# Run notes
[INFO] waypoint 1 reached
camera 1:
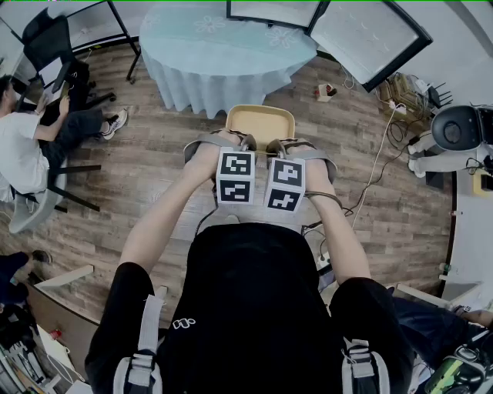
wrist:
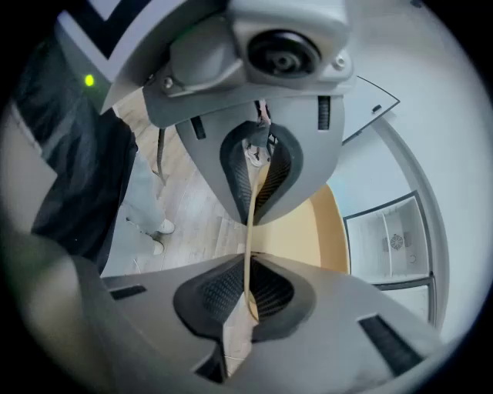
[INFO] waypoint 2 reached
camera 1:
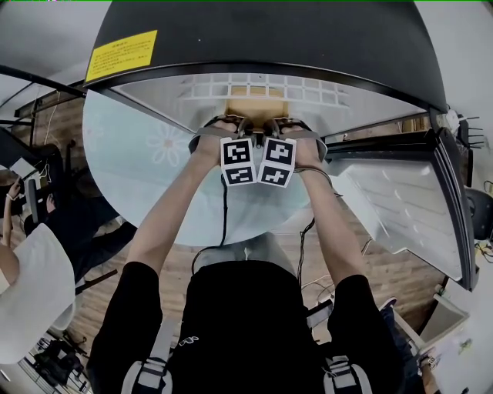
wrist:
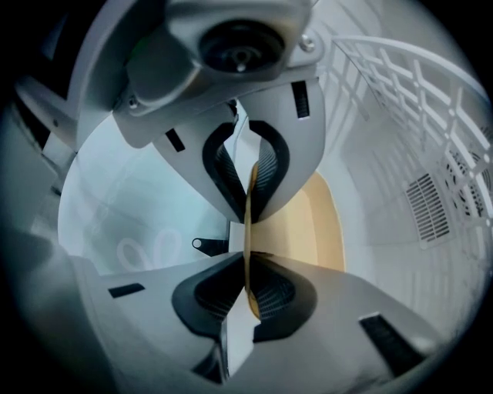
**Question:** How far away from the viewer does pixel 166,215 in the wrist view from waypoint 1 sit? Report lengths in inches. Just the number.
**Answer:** 34.8

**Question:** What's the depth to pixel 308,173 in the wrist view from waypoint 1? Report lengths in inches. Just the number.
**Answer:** 3.2

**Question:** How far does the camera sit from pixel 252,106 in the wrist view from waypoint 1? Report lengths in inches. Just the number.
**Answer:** 2.3

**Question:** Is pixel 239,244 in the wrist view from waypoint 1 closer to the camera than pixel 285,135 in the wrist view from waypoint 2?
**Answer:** Nope

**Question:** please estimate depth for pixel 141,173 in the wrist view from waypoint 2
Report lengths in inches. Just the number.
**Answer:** 6.1

